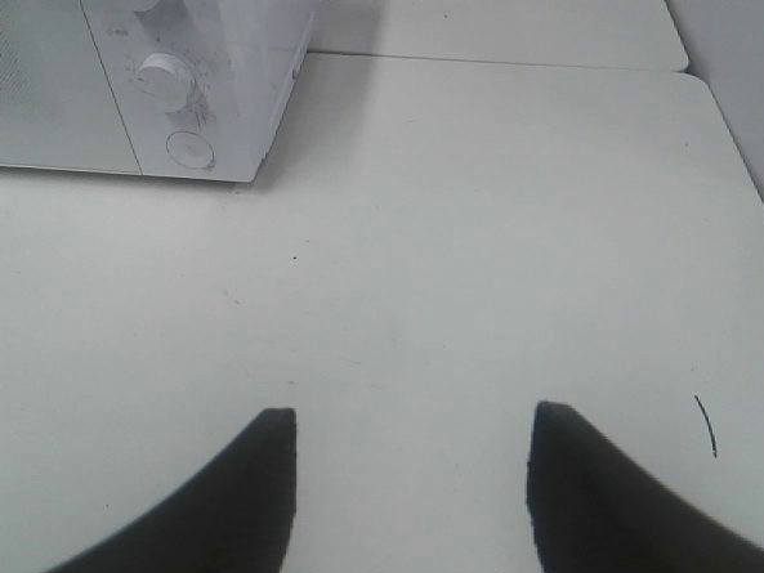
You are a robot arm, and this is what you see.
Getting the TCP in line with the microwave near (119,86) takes 0.202 meters to the left and 0.039 meters up.
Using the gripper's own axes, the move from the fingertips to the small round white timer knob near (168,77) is 0.158 meters to the left, 0.047 meters up and 0.363 meters forward.
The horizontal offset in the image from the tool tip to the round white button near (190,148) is 0.164 meters to the left.
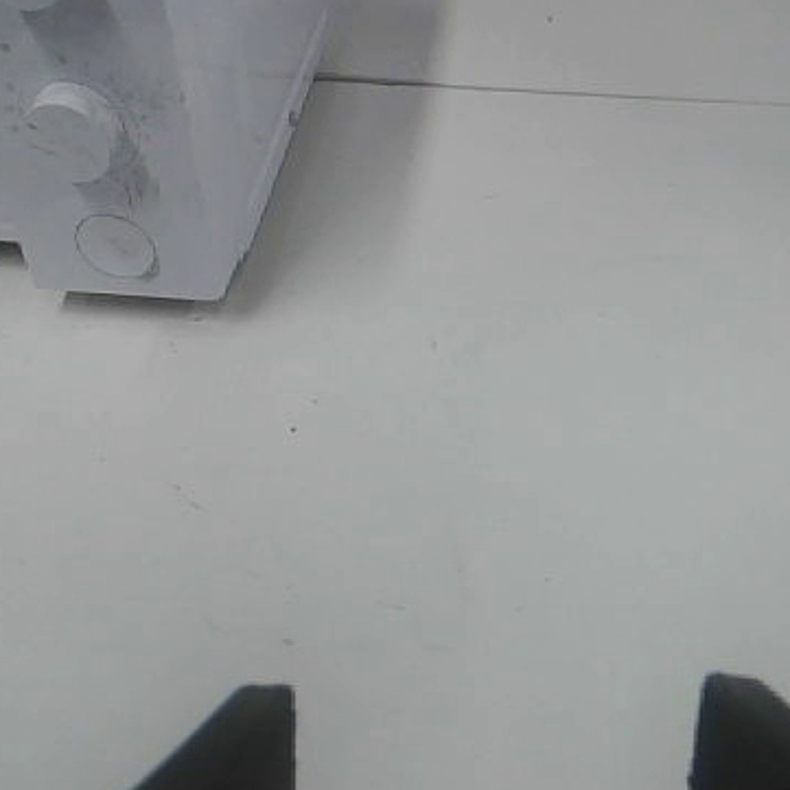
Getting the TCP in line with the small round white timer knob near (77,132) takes 0.159 meters to the left and 0.043 meters up.
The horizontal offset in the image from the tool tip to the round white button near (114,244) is 0.164 meters to the left.
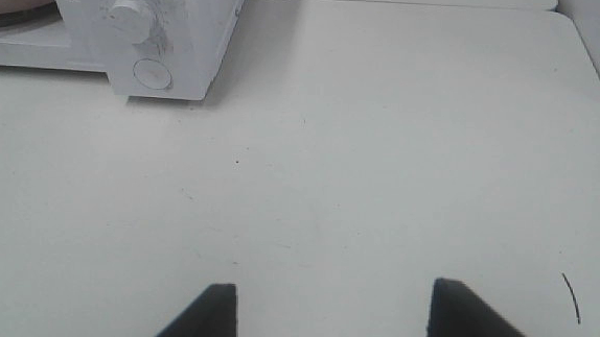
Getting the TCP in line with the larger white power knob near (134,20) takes 0.159 meters to the left and 0.043 meters up.
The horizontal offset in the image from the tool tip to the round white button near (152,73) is 0.164 meters to the left.
